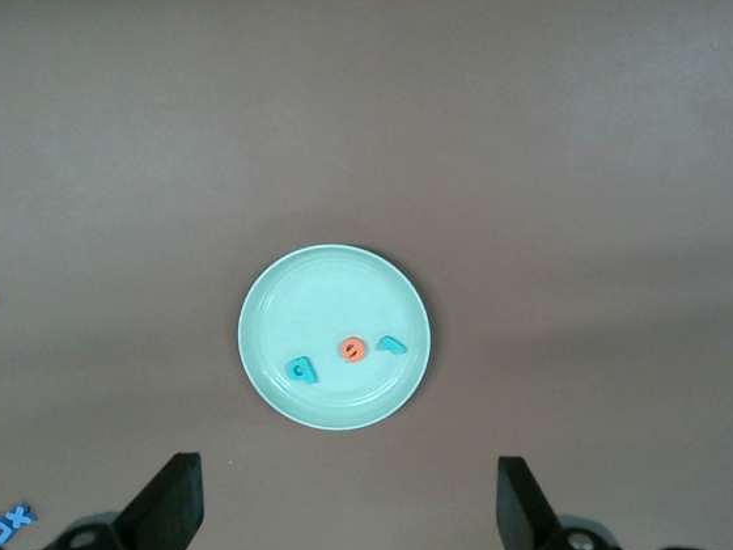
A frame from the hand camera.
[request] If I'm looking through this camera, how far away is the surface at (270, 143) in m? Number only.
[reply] 0.513
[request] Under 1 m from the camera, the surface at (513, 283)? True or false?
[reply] True.
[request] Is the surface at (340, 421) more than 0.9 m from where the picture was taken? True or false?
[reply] False.
